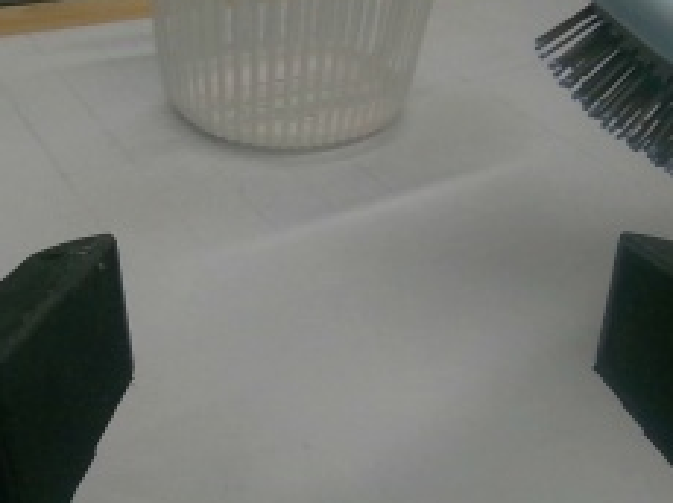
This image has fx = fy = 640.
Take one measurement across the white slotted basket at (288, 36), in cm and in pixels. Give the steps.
Physical size ≈ 11.7 cm
Opposite edges: (159, 55), (414, 55)
Apparent size = 414 - 159 = 255 px
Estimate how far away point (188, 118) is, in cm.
30.4
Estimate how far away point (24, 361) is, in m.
0.073
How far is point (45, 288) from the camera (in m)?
0.084
